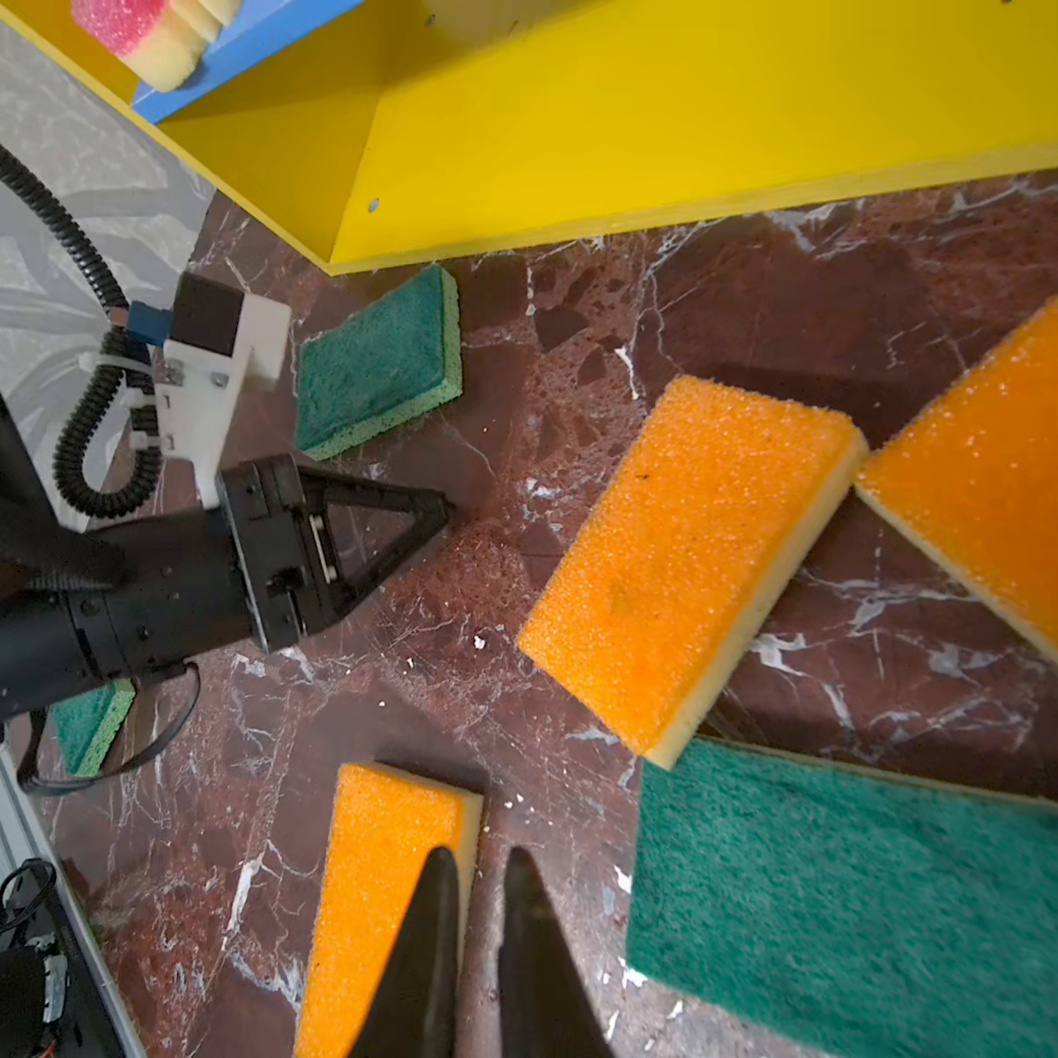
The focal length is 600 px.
(1) Assuming they are the same real size, which would fill less of this camera's frame, the green sponge seen at (900, 916) or the green-topped sponge seen at (89, 718)?
a. the green-topped sponge
b. the green sponge
Solution: a.
(2) To keep a napkin apart from the green-topped sponge seen at (89, 718), which side of the photo, right or left, should it be placed on?
a. right
b. left
Solution: a.
(3) Suppose you tipped the photo onto its side so its top edge faced right. Which of the green-topped sponge seen at (89, 718) or the orange rectangular sponge seen at (730, 487) would sit nearer the left edge?
a. the green-topped sponge
b. the orange rectangular sponge
Solution: a.
(4) Nudge the green sponge seen at (900, 916) a little leftward in the picture: are the orange rectangular sponge seen at (730, 487) and the green sponge seen at (900, 916) then closer together or further apart?
a. closer together
b. further apart
Solution: a.
(5) Suppose an object were set at the exact midpoint of the green sponge seen at (900, 916) and the green-topped sponge seen at (89, 718). Would it show up left of the green sponge seen at (900, 916) in the image?
a. no
b. yes
Solution: b.
(6) With y pointing up, when moving the mouse from the green sponge seen at (900, 916) to the orange rectangular sponge seen at (730, 487), is the vertical offset positive or negative?
a. positive
b. negative
Solution: a.
